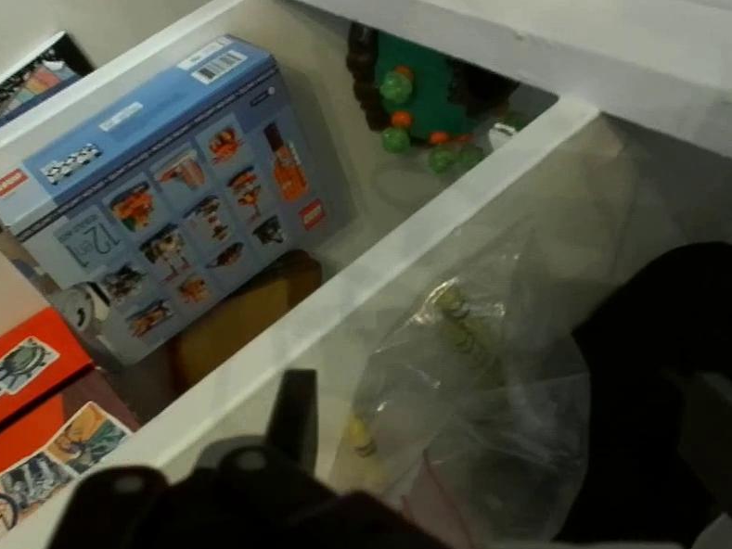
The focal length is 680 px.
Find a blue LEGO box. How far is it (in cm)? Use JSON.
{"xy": [160, 203], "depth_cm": 42.8}
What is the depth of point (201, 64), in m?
0.44
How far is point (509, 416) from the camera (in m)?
0.28
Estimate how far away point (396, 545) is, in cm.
8.7
